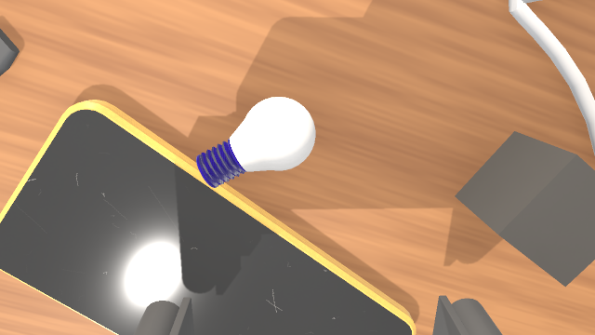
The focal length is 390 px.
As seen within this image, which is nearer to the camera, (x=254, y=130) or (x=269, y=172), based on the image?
(x=254, y=130)

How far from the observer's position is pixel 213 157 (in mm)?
118

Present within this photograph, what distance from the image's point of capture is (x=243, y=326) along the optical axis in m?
0.14

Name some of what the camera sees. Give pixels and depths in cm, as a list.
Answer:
- bulb (261, 142): 11.1 cm
- phone (170, 240): 13.3 cm
- cube (537, 204): 11.1 cm

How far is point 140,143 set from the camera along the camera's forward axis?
4.83 inches

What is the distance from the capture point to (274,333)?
0.479 feet

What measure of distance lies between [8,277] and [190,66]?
10.3 centimetres

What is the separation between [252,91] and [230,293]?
71 millimetres

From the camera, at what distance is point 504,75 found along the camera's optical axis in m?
0.13

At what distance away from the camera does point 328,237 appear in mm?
144

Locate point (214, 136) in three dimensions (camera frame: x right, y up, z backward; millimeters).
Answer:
(-28, 10, -131)

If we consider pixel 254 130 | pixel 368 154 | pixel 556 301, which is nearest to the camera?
pixel 254 130

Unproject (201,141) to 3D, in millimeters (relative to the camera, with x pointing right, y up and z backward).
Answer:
(-32, 9, -132)

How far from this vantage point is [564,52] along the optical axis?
123mm

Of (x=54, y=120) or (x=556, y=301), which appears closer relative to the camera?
(x=54, y=120)

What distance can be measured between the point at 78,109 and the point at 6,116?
2.9 cm

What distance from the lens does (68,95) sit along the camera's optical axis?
125 millimetres

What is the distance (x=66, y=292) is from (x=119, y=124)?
0.212ft
